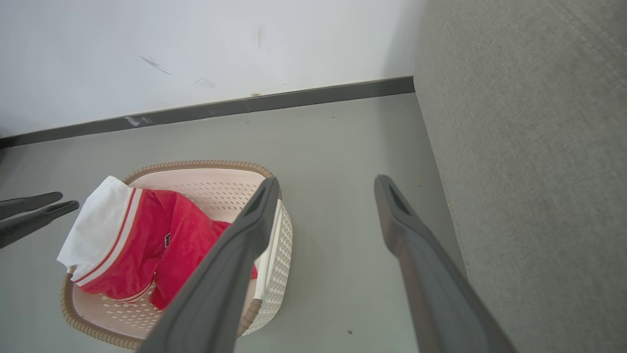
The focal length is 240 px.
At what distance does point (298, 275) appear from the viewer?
1.322ft

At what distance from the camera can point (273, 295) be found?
297 millimetres

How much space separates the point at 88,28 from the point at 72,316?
50.8 centimetres

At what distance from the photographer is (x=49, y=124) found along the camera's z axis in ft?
2.356

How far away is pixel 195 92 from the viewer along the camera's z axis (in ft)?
1.933

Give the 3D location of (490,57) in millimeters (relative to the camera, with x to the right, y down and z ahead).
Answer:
(142, -92, 194)

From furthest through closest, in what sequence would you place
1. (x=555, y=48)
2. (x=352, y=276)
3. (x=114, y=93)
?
1. (x=114, y=93)
2. (x=352, y=276)
3. (x=555, y=48)

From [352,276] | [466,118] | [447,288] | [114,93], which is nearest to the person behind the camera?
[447,288]

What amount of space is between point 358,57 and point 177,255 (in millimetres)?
485

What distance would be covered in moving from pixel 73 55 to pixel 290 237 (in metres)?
0.612

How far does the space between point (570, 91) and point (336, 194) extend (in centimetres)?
35.9

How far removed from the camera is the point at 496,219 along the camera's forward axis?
189mm

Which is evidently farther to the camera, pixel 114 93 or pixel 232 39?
pixel 114 93

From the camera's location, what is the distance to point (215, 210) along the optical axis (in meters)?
0.461

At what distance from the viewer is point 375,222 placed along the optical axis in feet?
1.389

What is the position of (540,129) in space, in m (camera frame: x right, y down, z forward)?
(0.141, -0.026, 0.149)

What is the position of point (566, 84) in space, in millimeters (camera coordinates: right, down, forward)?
(145, -50, 135)

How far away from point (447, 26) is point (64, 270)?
0.806 meters

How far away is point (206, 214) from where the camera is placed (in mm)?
467

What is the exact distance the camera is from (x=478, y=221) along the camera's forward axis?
22.0cm

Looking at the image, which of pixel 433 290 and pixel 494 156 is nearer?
pixel 433 290

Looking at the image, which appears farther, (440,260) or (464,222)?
(464,222)

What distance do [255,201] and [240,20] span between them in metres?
0.457
